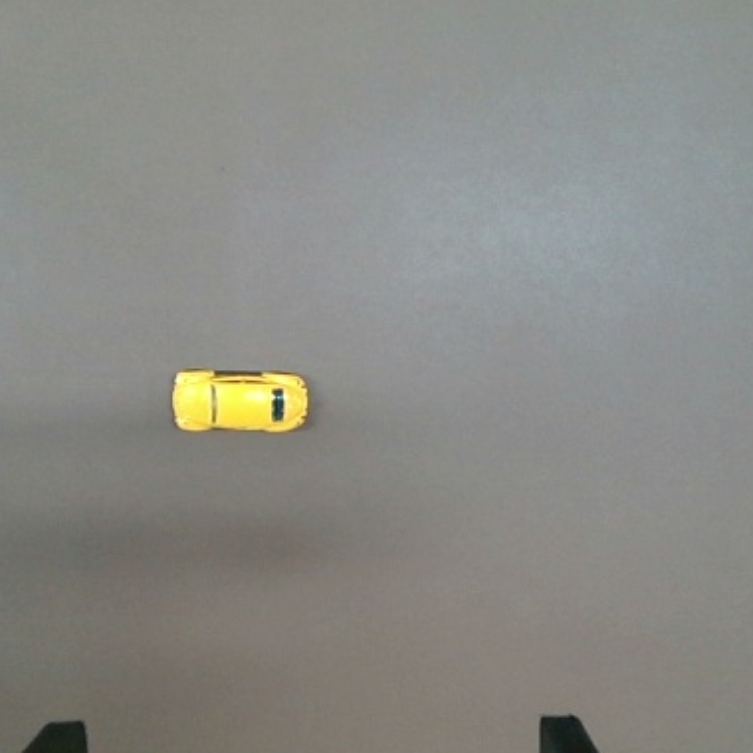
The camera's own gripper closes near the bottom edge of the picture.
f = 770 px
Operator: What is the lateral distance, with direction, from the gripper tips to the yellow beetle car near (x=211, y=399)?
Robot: 103 millimetres to the left
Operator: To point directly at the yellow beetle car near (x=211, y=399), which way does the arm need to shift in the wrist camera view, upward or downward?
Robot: up
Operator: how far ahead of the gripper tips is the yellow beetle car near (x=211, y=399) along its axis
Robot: 424 millimetres
